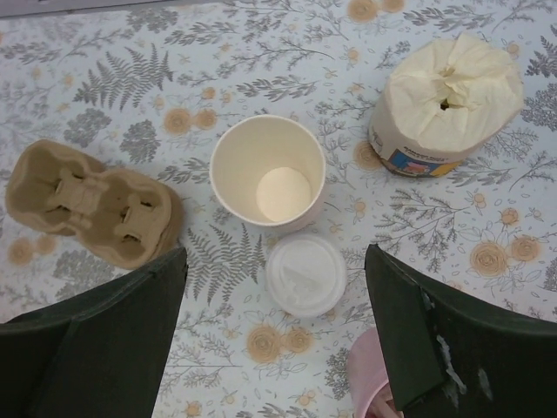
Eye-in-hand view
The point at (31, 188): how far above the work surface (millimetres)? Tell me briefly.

Its height is 59 mm.

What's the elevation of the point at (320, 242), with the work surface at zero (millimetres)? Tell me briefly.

It's 29 mm up.

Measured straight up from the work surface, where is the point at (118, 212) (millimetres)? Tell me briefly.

Its height is 43 mm.

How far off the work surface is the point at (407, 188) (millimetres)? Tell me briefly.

Its height is 0 mm.

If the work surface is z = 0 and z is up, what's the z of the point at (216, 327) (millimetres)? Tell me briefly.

It's 0 mm up.

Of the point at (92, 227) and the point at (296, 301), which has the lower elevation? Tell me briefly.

It's the point at (296, 301).

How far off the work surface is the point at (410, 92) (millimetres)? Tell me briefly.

Its height is 120 mm.

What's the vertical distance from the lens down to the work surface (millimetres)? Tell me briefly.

The camera is at 422 mm.

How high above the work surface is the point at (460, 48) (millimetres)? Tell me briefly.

Its height is 119 mm.

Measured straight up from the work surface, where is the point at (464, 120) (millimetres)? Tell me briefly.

Its height is 115 mm.

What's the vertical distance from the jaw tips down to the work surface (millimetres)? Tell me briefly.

The tips are 273 mm up.

